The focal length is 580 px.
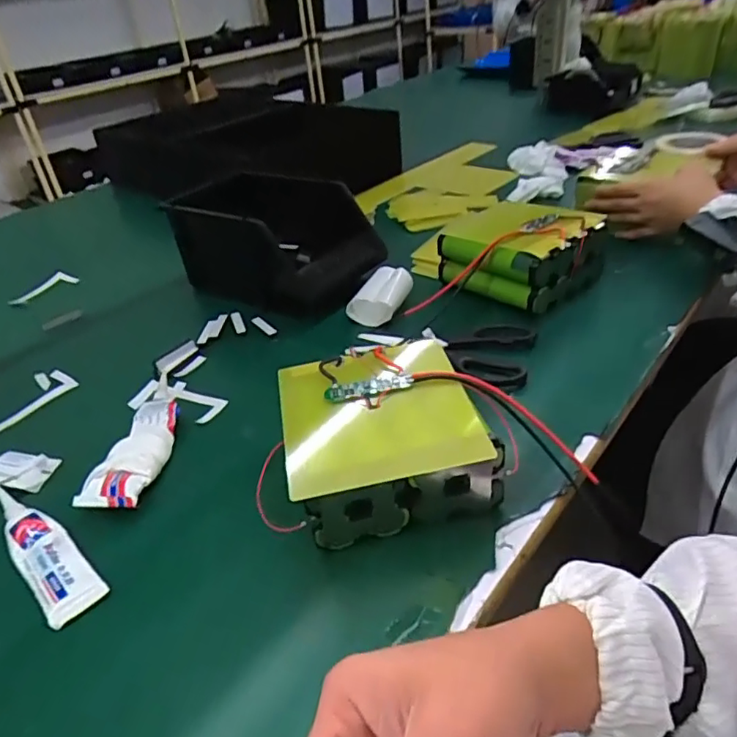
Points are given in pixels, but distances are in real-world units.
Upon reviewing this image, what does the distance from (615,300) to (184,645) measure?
0.554m

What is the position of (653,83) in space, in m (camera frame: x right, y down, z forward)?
(0.681, -0.681, 1.379)

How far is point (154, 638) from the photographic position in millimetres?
365

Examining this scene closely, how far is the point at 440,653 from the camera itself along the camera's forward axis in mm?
240

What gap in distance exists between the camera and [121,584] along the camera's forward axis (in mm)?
396

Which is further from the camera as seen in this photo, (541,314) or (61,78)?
(61,78)

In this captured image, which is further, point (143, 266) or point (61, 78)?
point (61, 78)

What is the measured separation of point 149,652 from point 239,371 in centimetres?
29.8

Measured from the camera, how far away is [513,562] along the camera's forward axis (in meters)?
0.384

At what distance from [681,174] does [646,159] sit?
0.289ft

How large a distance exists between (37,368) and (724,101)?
1304mm

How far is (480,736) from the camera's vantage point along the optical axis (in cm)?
21.0

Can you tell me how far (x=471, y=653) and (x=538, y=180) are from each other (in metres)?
0.824

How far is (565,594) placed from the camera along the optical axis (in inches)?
11.21

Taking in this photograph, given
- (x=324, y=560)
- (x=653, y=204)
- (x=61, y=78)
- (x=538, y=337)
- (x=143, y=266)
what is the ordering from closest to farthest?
1. (x=324, y=560)
2. (x=538, y=337)
3. (x=653, y=204)
4. (x=143, y=266)
5. (x=61, y=78)

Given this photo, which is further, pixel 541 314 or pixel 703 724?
pixel 541 314

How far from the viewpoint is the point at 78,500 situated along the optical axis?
0.446 metres

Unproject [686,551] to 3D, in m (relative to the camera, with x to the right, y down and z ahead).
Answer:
(0.184, 0.106, 0.335)

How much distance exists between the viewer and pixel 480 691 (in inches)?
8.76

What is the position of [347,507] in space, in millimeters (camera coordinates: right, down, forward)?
(-14, 93, 388)

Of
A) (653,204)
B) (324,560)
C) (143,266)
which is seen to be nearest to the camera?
(324,560)

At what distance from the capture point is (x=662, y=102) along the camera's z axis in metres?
1.250

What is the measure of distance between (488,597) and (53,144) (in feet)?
9.094
